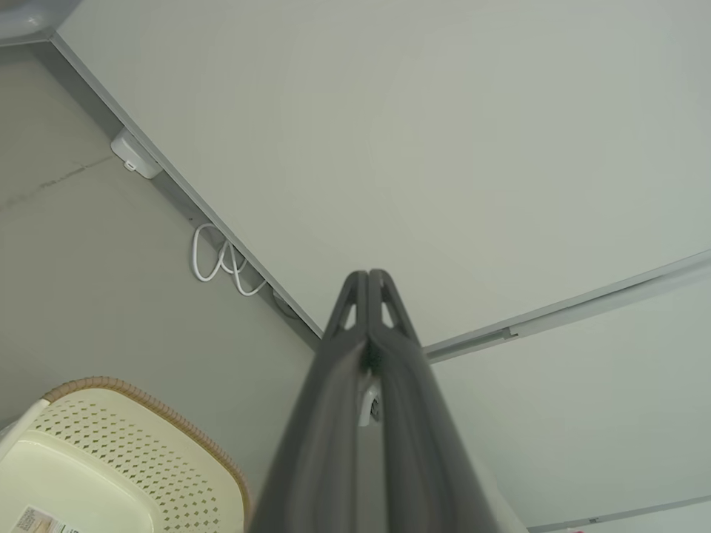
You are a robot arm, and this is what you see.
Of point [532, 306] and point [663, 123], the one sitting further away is point [532, 306].
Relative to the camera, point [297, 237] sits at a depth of 78 cm.
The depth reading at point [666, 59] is 51 cm.
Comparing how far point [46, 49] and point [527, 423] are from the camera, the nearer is point [46, 49].
